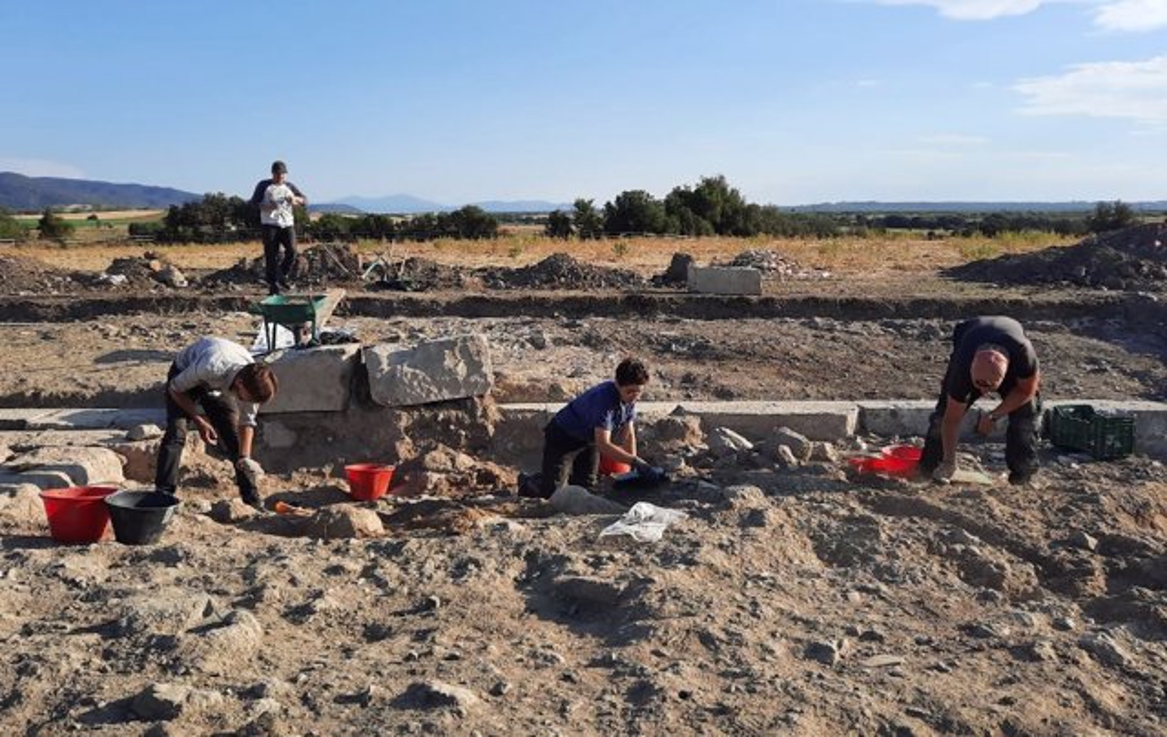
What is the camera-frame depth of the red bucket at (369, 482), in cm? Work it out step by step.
Edge pixels: (343, 470), (394, 470)
Real size across the line of sight ≈ 31.3 cm
Size in pixels = 394 − 343 = 51 px
Focal length ≈ 1100 px
Distance = focal length × real size ÷ size in pixels = 1100 × 31.3 ÷ 51 = 675.1 cm
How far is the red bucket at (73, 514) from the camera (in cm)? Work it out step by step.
Edge pixels: (41, 492), (115, 492)
Real size across the line of sight ≈ 34.8 cm
Size in pixels = 115 − 41 = 74 px
Distance = focal length × real size ÷ size in pixels = 1100 × 34.8 ÷ 74 = 517.3 cm
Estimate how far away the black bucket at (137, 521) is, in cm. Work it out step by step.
Edge pixels: (105, 502), (179, 502)
Real size across the line of sight ≈ 34.1 cm
Size in pixels = 179 − 105 = 74 px
Distance = focal length × real size ÷ size in pixels = 1100 × 34.1 ÷ 74 = 506.9 cm
